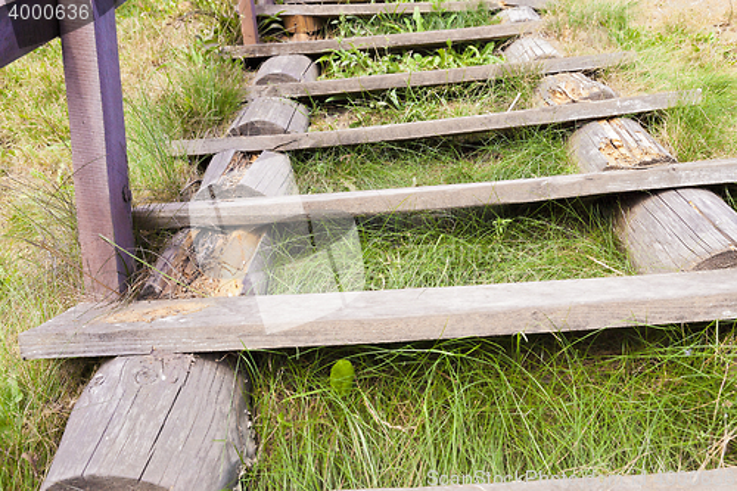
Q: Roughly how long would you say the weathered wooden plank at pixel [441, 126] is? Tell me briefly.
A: 1.23 metres, roughly.
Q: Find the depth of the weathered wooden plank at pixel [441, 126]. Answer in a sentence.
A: Its depth is about 1.29 metres.
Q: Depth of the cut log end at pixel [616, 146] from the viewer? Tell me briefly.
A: Estimated at 1.14 metres.
